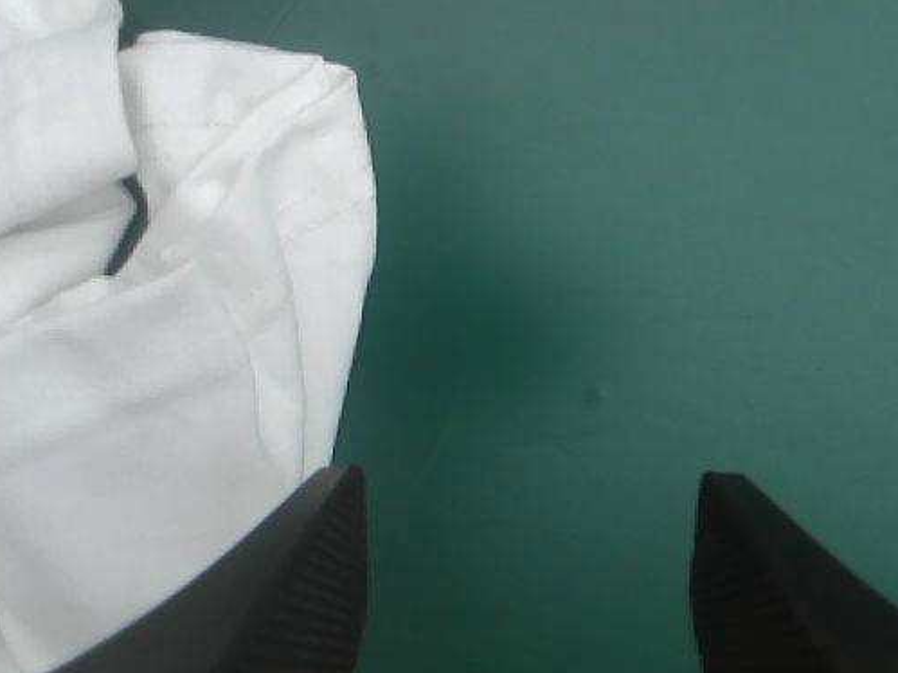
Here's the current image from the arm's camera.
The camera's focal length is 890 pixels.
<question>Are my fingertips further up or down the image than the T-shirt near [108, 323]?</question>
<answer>down</answer>
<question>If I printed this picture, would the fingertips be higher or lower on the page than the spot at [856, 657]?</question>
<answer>higher</answer>
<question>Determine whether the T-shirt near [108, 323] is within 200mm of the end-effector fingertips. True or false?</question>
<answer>true</answer>
